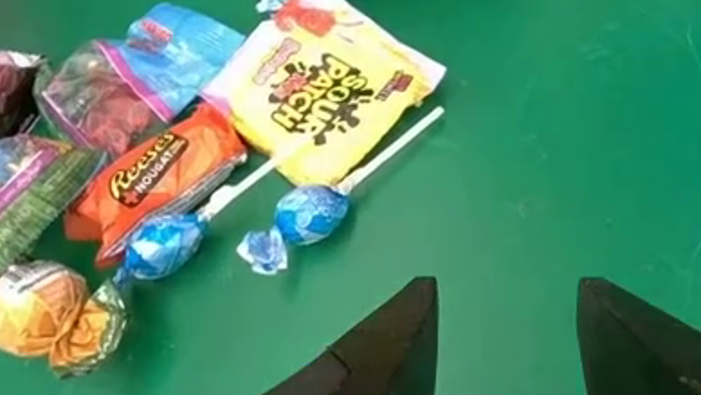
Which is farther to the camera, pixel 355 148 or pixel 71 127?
pixel 71 127

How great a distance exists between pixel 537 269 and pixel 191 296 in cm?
12.1

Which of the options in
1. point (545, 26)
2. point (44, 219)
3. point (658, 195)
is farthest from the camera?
point (545, 26)

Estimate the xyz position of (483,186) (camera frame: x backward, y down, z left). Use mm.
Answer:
(-210, -4, -49)

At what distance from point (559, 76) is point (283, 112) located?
0.112 metres

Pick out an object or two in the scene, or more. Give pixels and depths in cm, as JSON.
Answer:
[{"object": "yellow pack", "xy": [321, 80], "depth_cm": 24.1}]

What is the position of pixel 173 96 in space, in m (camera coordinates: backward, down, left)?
(-0.259, -0.042, 0.073)

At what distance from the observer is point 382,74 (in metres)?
0.237

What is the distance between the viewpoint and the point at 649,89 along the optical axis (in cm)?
21.6

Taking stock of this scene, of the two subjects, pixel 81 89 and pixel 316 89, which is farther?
pixel 81 89

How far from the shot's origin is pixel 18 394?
210 mm

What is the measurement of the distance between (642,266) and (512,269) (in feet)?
0.140

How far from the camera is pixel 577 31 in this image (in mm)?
241

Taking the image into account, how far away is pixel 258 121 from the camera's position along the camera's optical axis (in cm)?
23.6

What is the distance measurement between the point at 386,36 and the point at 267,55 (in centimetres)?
4.9

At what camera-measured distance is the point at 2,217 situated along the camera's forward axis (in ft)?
0.698

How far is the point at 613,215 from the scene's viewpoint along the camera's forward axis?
19.1 centimetres

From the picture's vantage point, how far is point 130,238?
0.711ft
